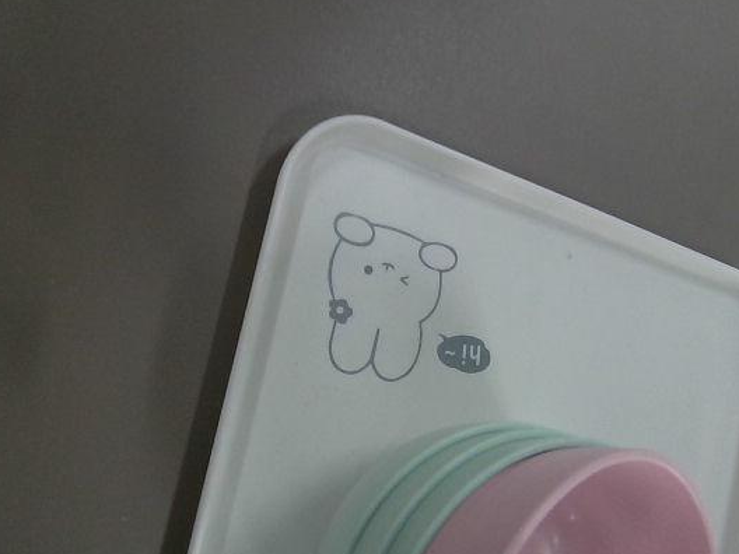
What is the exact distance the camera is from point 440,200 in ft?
0.930

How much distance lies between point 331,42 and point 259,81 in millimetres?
35

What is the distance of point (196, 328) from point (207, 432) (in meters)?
0.039

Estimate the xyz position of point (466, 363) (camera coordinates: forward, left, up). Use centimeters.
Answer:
(28.9, -4.3, -3.8)

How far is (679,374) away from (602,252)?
0.086 metres

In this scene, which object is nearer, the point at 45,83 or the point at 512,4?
the point at 45,83

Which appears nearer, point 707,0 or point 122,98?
point 122,98

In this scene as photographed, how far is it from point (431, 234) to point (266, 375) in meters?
0.093

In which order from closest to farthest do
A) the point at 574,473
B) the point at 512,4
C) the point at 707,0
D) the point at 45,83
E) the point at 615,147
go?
the point at 574,473 → the point at 45,83 → the point at 512,4 → the point at 615,147 → the point at 707,0

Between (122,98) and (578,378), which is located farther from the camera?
(578,378)

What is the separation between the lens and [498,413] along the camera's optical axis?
29.6 cm

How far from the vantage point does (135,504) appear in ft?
0.747

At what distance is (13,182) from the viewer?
8.39 inches

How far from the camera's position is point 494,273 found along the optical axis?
296mm

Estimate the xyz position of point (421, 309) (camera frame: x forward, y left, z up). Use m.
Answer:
(0.279, -0.022, -0.014)

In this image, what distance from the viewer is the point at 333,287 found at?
10.26 inches

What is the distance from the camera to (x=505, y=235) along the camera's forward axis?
0.980 feet

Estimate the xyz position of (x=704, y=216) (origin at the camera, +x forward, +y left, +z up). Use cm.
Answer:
(36.2, -18.5, 3.4)

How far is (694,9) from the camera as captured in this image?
359mm

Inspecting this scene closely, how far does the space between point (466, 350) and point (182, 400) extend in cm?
12.4

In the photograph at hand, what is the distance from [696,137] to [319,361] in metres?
0.248

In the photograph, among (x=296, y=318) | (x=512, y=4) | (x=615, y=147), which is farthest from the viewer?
(x=615, y=147)

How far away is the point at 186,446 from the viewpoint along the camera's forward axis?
236 millimetres
